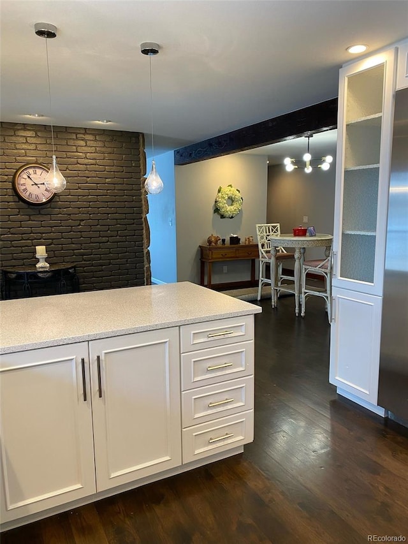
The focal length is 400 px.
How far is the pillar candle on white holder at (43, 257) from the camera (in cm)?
430.9
